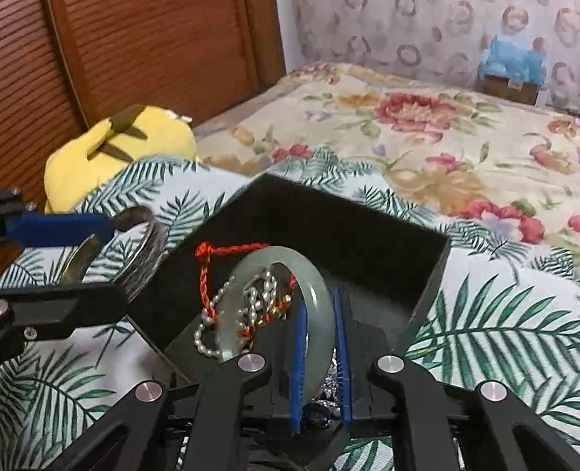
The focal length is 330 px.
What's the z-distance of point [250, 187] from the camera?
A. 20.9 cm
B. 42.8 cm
A
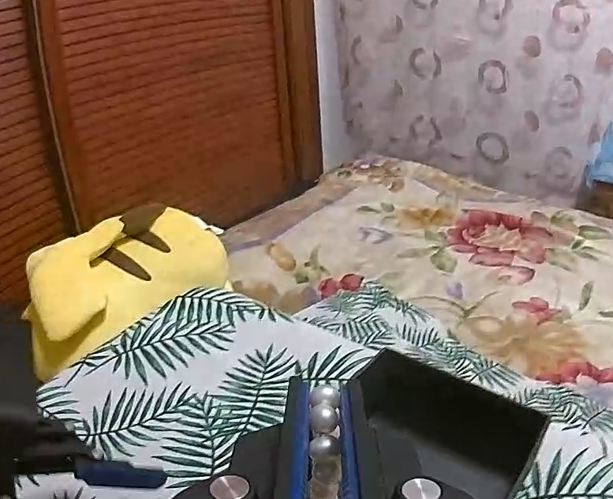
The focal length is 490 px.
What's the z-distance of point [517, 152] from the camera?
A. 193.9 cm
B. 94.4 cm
A
